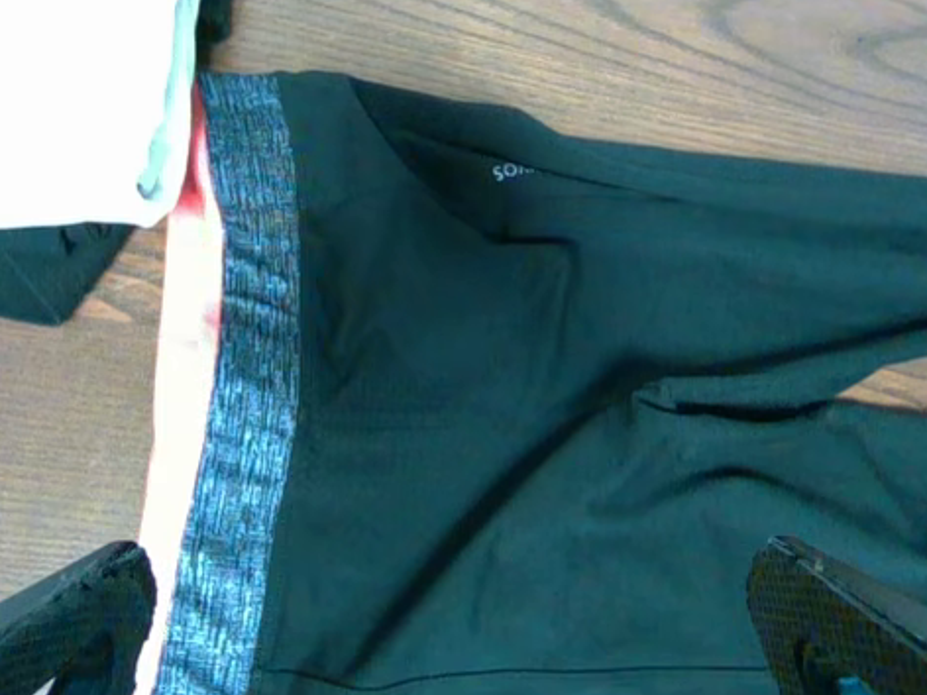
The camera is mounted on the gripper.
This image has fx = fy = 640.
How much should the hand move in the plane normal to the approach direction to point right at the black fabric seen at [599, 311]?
Shift 0.075 metres to the right and 0.056 metres down.

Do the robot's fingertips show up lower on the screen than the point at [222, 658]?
No.

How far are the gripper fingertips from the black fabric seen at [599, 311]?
I estimate 0.254 metres.

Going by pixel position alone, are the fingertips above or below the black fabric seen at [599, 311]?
In the picture, the fingertips are below the black fabric seen at [599, 311].

